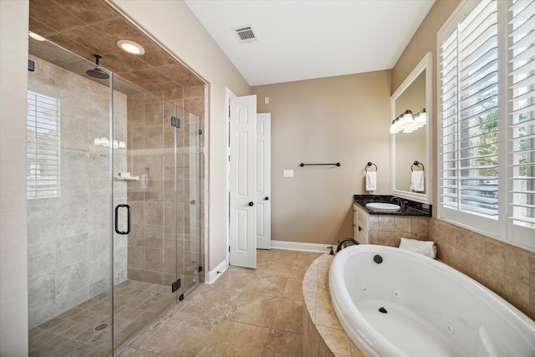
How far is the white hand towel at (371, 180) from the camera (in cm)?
281.4
